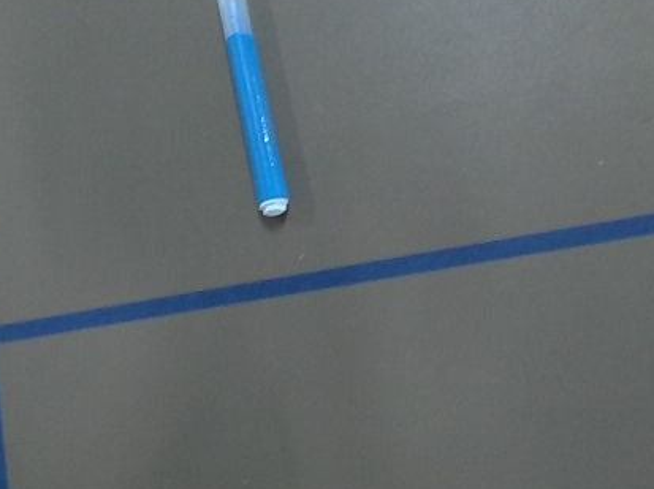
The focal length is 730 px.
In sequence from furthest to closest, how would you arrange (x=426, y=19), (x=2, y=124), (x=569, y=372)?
(x=2, y=124) > (x=426, y=19) > (x=569, y=372)

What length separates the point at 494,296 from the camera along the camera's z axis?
36.1cm

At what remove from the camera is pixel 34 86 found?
41.2 cm

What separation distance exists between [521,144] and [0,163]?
0.928 feet

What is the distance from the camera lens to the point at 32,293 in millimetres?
396

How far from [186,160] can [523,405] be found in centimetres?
21.5

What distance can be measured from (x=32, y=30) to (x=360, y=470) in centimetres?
30.2

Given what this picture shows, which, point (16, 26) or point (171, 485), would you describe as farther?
point (16, 26)

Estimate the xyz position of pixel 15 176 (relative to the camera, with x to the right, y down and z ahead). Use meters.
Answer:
(-0.173, -0.038, 0.406)

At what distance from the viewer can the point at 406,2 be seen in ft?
1.270

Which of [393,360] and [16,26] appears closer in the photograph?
[393,360]

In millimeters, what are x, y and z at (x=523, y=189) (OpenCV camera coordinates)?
(98, -28, 366)

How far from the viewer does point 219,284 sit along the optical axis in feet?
1.252

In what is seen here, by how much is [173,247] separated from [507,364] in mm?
182

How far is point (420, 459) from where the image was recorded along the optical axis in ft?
1.167

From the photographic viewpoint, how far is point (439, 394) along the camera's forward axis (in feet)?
1.176

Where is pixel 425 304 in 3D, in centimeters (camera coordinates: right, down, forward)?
(4.9, 3.0, 36.5)

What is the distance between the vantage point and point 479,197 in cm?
36.8

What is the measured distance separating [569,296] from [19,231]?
29.2 cm

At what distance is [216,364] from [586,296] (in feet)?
0.618

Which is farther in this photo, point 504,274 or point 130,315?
point 130,315

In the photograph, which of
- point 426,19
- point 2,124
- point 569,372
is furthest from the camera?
point 2,124

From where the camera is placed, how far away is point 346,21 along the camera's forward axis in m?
0.391
